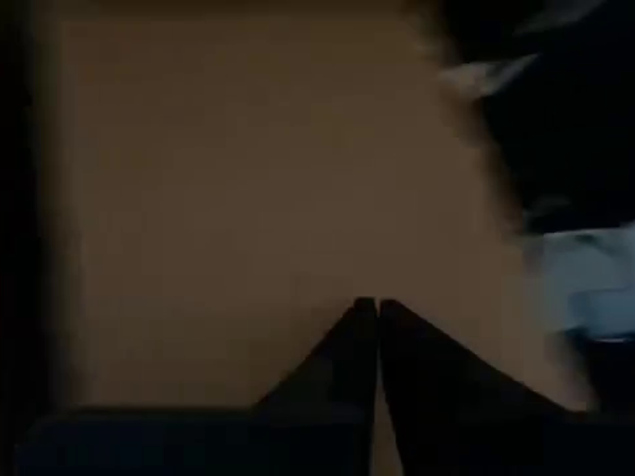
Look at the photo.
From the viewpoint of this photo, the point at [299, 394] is 6 centimetres away.
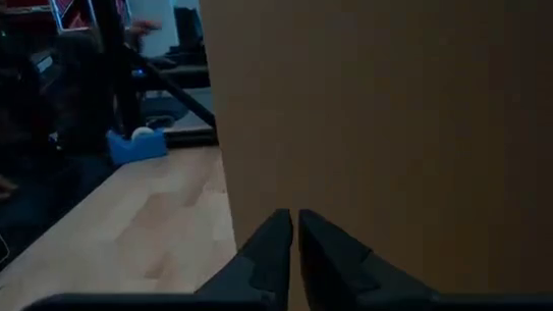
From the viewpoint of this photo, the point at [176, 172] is 67 centimetres away.
